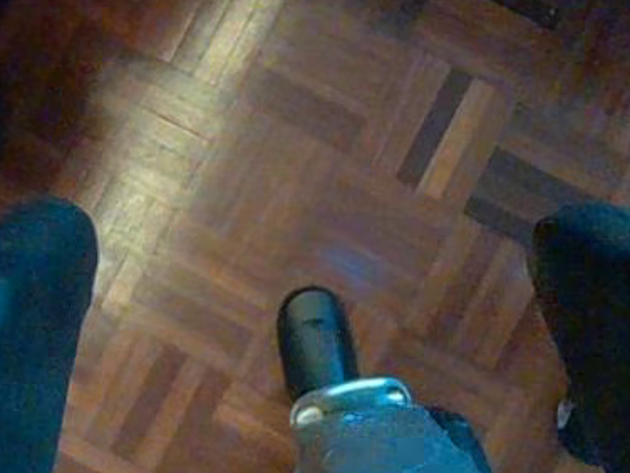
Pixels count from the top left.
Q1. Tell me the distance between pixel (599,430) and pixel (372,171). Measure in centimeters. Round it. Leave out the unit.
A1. 58

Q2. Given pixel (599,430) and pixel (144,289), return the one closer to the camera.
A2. pixel (599,430)

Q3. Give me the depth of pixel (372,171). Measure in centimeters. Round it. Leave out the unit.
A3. 66

